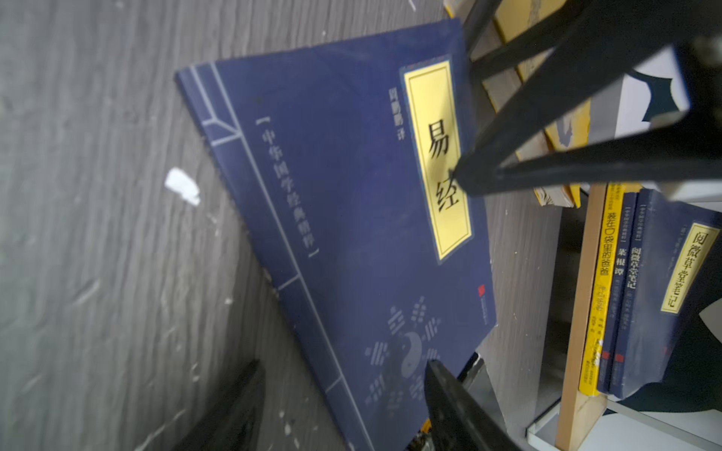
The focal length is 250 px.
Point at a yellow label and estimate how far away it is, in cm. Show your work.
Position in the image: (430, 90)
Edges: (426, 66), (456, 247)
Size in the image = √((456 − 426)² + (247 − 66)²) = 183 px
True size ≈ 9.3 cm
Depth = focal length × true size / size in the image = 250 × 9.3 / 183 = 12.7 cm
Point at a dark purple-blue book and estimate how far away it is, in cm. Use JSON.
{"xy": [630, 196], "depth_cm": 24.1}
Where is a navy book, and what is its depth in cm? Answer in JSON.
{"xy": [337, 129], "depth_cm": 9.9}
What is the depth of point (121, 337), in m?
0.07
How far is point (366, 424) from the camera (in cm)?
12.0
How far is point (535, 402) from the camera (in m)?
0.29
